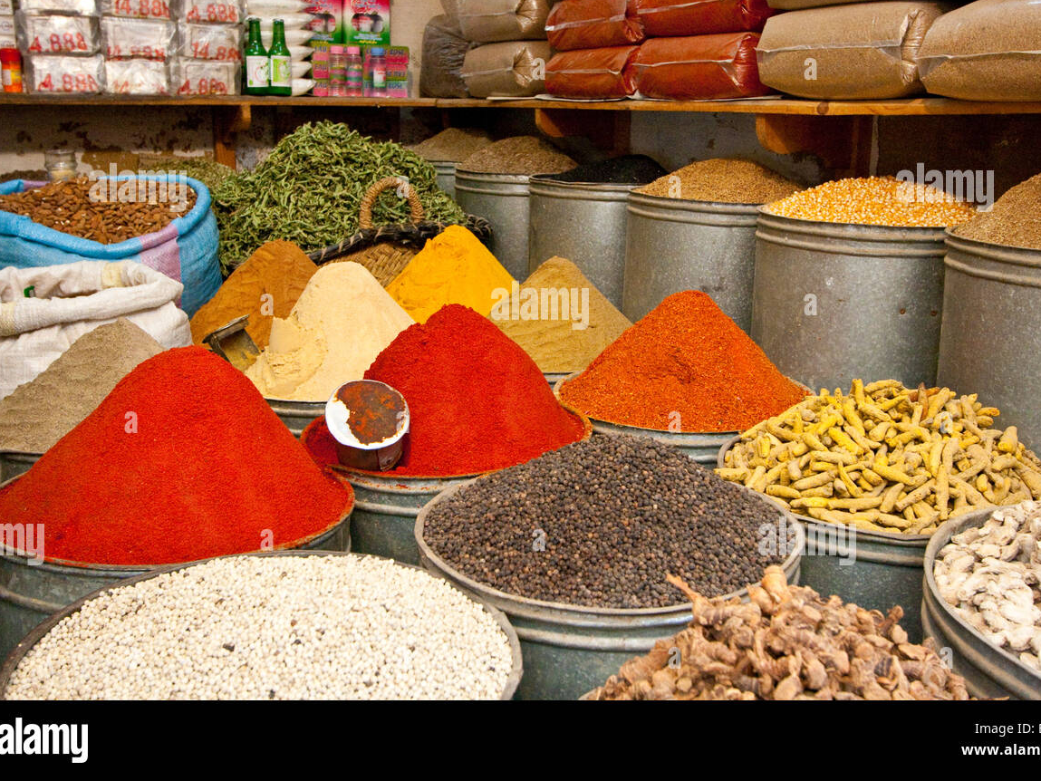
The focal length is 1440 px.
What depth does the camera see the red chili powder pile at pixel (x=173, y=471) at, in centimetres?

Approximately 149.7 centimetres.

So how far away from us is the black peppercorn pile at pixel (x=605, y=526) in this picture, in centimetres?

Approximately 146.3 centimetres.

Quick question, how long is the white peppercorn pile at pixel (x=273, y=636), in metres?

Approximately 0.441 metres.

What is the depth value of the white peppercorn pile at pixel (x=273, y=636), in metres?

Approximately 1.310 metres.

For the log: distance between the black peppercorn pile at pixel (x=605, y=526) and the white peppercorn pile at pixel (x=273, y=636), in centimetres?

Approximately 35.5 centimetres.

